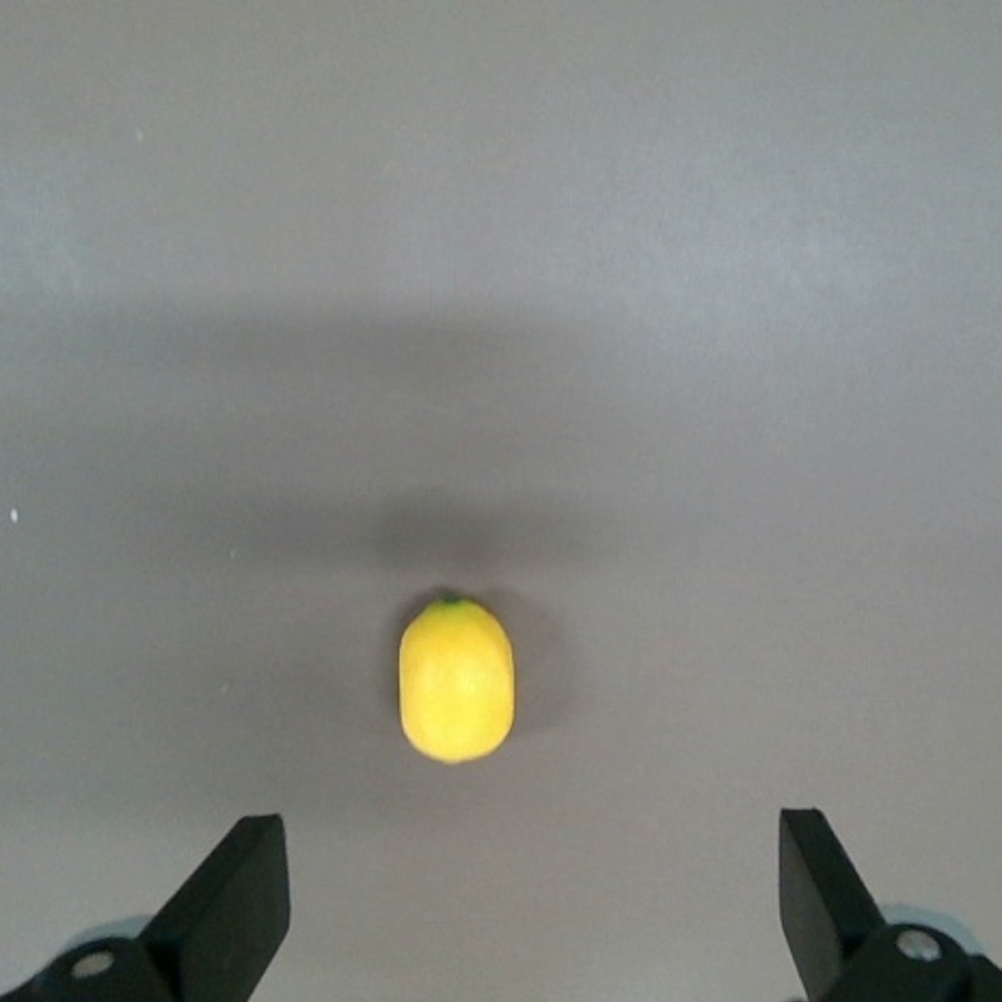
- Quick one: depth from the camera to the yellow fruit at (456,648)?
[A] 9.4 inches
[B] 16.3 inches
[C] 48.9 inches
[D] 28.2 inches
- B
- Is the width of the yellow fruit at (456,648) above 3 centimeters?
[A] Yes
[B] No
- A
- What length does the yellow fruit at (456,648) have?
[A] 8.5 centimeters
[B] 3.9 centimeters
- A
